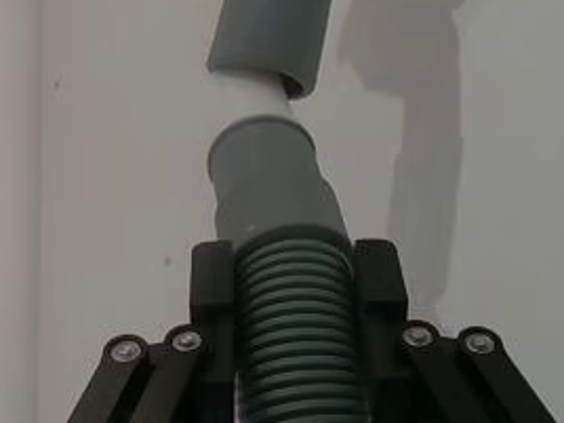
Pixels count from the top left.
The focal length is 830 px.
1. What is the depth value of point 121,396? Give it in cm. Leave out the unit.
13.6
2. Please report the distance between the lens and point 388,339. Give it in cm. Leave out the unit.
15.0
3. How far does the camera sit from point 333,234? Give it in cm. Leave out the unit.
16.2
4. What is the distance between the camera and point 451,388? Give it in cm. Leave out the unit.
14.2
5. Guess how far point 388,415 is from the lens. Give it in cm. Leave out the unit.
14.9
